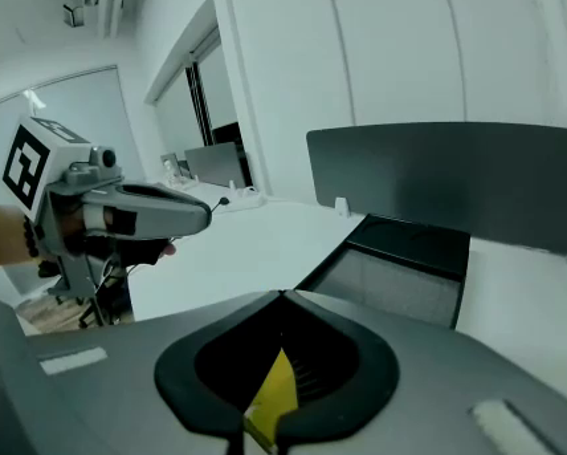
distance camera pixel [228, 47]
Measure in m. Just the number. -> 0.650
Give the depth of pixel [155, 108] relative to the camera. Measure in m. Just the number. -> 2.091
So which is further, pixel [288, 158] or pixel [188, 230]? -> pixel [288, 158]
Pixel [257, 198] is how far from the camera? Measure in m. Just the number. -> 0.779
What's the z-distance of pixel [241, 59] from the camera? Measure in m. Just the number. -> 0.667
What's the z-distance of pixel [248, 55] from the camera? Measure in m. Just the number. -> 0.636
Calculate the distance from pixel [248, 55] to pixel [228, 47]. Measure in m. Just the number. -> 0.128
